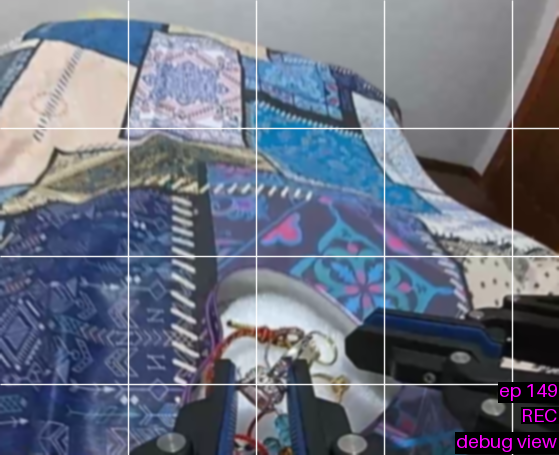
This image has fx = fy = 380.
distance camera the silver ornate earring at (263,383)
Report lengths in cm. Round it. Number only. 15
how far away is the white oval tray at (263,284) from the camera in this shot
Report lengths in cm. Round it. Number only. 18
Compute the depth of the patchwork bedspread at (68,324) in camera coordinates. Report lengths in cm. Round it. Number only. 15
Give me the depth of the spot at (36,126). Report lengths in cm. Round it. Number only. 37
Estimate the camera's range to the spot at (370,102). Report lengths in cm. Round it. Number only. 74
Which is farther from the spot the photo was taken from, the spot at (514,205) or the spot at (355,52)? spot at (514,205)
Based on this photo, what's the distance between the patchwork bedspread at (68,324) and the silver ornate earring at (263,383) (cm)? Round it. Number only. 10
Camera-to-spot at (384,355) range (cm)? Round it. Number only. 13
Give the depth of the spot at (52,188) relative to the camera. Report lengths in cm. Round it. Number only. 29
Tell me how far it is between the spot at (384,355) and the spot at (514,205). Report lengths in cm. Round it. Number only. 218
